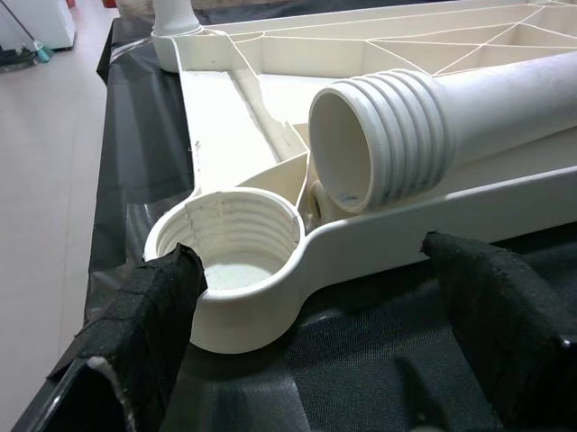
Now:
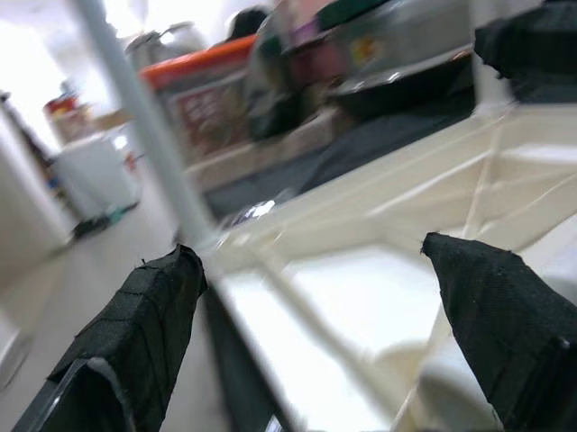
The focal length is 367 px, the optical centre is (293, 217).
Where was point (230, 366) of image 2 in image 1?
[132, 155]
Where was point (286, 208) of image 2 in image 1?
[235, 31]
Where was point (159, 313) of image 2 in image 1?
on the gripper
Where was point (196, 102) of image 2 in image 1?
out of view
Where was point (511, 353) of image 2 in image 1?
on the gripper
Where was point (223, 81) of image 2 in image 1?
out of view
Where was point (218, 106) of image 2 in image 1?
out of view
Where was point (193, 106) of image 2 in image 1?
out of view
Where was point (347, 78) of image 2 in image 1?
out of view
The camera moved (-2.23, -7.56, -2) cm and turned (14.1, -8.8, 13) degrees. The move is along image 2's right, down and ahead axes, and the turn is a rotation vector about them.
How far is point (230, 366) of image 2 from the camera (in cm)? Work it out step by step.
Match in image 1: (132, 155)
Lens distortion: small
Corrected for the turn = (132, 155) rotated by (-14.1, 8.8, -13) degrees = (196, 276)
Parallax in y = 276 − 366 = -90 px
Pixels from centre = 276 − 217 = 59 px
Depth = (focal length × move down − pixels from centre × move ahead) / parallax = (367 × (-7.56) − 59 × (-2)) / (-90) = (-2774.52 − (-118)) / (-90) = -2656.52 / (-90) = 29.5 cm
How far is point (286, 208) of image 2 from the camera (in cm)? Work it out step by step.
Match in image 1: (235, 31)
Lens distortion: small
Corrected for the turn = (235, 31) rotated by (-14.1, 8.8, -13) degrees = (267, 145)
Parallax in y = 145 − 208 = -63 px
Pixels from centre = 145 − 217 = -72 px
Depth = (focal length × move down − pixels from centre × move ahead) / parallax = (367 × (-7.56) − (-72) × (-2)) / (-63) = (-2774.52 − 144) / (-63) = -2918.52 / (-63) = 46.3 cm
